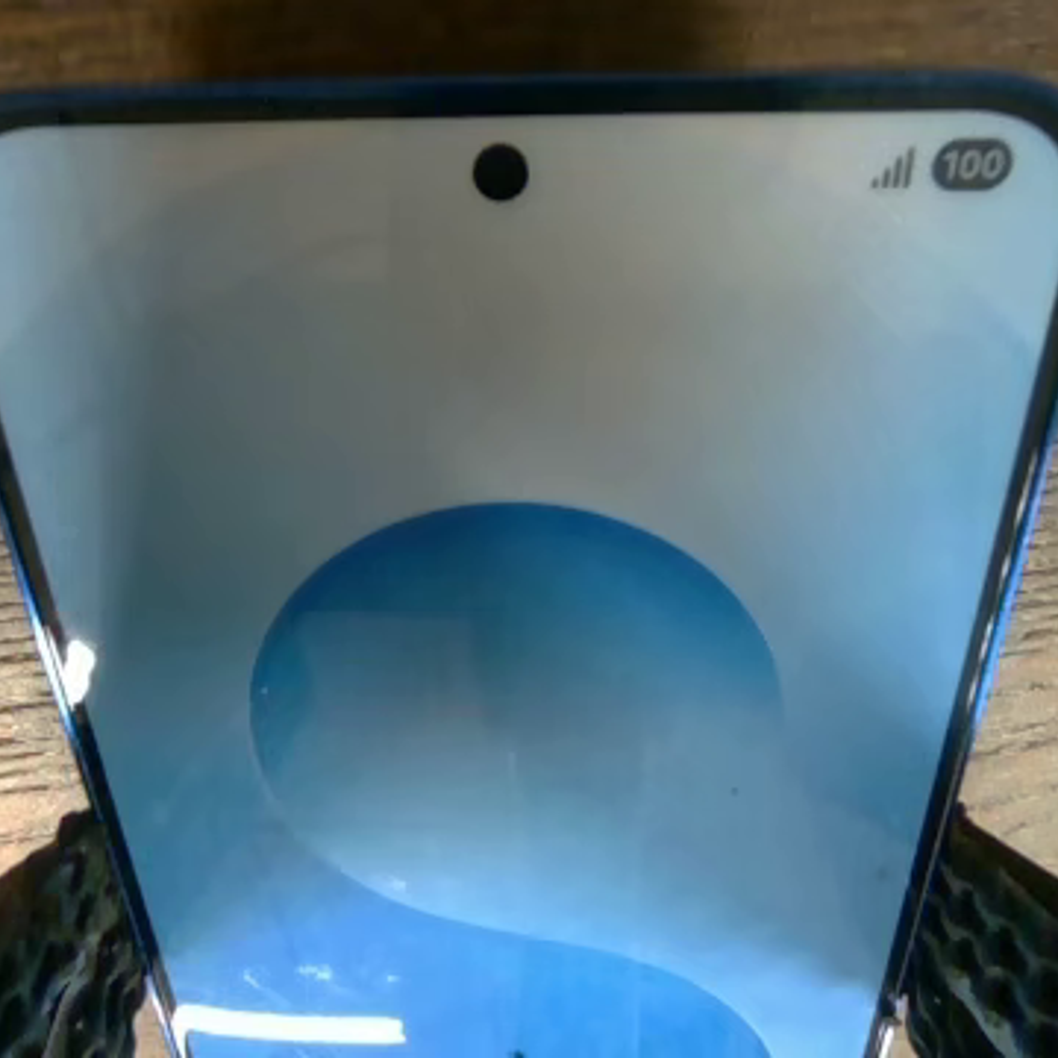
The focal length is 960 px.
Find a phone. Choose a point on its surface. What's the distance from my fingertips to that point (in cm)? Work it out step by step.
Where the fingertips would meet: at (521, 868), depth ~ 9.5 cm
Phone: at (512, 392), depth ~ 6.6 cm
Forward = object depth - fingertip depth = 6.6 - 9.5 = -2.9 cm
Right of the fingertips ~ 0.0 cm
Down from the fingertips ~ -4.3 cm
Straight-line distance = sqrt(forward**2 + right**2 + down**2) = sqrt((-2.9)**2 + 0.0**2 + (-4.3)**2) = 5.2 cm
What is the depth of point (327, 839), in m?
0.08
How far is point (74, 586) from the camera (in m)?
0.07
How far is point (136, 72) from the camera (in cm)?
7.9
